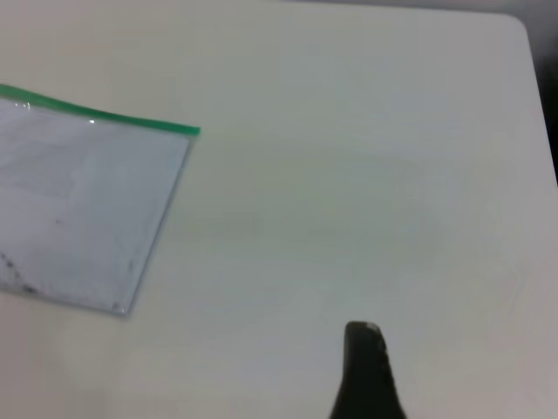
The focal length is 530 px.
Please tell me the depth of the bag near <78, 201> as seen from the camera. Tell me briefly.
Depth: 58.1 cm.

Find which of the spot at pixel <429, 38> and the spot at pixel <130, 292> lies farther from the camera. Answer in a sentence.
The spot at pixel <429, 38> is further away.

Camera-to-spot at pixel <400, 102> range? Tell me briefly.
65.2 cm, roughly.

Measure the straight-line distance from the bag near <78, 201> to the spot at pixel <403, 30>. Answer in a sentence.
They're about 46.8 cm apart.

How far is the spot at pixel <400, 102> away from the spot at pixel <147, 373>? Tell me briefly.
Roughly 42.4 cm.

